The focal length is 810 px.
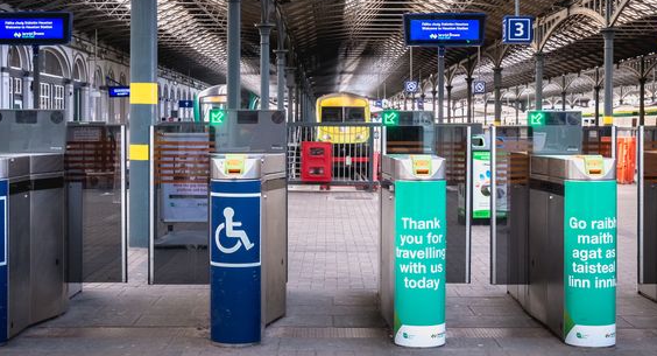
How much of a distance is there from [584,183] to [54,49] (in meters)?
33.4

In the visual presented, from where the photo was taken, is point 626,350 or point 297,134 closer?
point 626,350

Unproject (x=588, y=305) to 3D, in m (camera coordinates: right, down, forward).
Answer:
(1.88, 0.92, 5.90)

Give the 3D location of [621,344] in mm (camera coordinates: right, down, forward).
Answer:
(2157, 1226, 6012)

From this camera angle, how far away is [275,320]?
661 centimetres

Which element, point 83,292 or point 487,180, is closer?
point 83,292

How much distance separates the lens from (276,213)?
21.2 feet

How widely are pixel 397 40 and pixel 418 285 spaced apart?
45.0m

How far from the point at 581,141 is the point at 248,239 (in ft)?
10.9

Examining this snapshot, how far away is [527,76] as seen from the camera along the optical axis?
219 ft

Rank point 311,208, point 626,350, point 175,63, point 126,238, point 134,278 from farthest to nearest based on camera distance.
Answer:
1. point 175,63
2. point 311,208
3. point 134,278
4. point 126,238
5. point 626,350

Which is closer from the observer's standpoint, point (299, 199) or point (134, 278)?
point (134, 278)

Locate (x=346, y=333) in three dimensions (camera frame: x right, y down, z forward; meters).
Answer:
(0.14, 1.20, 6.29)

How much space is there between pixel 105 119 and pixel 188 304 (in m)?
39.3

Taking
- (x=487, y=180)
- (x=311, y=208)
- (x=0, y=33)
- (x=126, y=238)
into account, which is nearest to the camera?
(x=126, y=238)

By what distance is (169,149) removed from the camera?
25.7 feet

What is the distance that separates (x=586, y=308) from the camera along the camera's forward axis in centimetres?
590

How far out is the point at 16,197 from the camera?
6067 mm

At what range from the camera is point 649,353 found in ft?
18.9

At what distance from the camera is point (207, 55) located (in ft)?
184

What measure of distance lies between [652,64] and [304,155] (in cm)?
3069

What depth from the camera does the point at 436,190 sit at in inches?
231

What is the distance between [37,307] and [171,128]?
2.78 m
